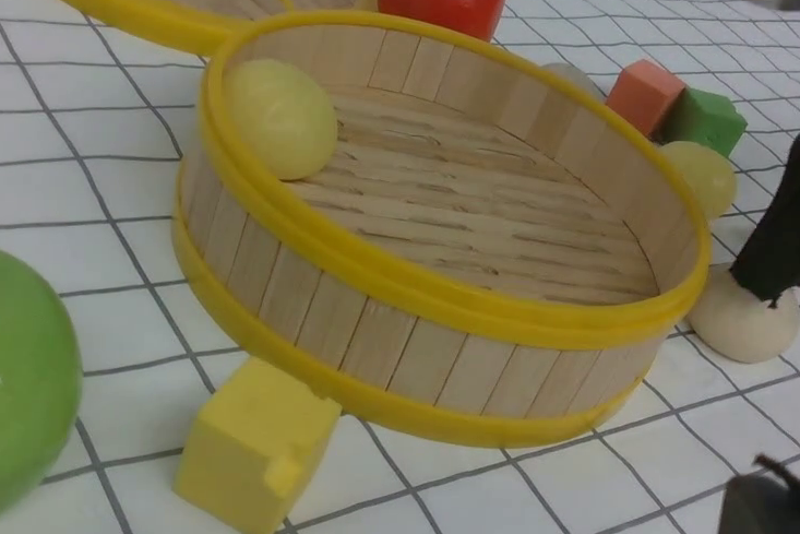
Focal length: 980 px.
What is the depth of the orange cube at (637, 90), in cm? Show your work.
Real span: about 3.9 cm
Edge pixels: (617, 77), (669, 111)
Apparent span = sqrt((669 - 617)^2 + (111 - 77)^2) = 62 px
Depth = focal length * real span / apparent span = 980 * 3.9 / 62 = 61.6 cm
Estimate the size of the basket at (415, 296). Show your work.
Real span: about 18.3 cm
Edge pixels: (200, 125), (660, 340)
Apparent span = sqrt((660 - 200)^2 + (340 - 125)^2) = 508 px
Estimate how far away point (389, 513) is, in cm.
32.4
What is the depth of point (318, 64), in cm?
46.2
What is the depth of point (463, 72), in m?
0.492
